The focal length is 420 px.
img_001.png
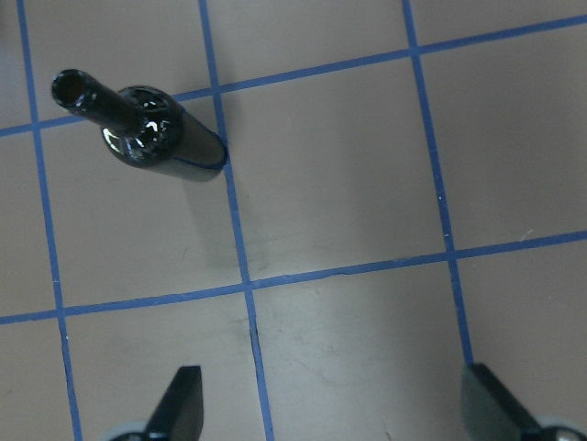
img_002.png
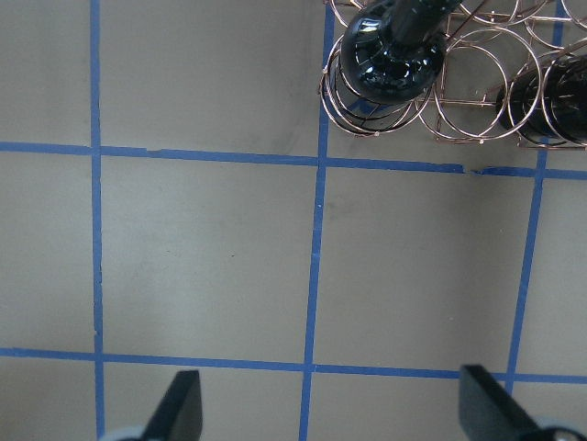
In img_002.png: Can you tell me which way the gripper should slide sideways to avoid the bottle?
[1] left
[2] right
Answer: [1]
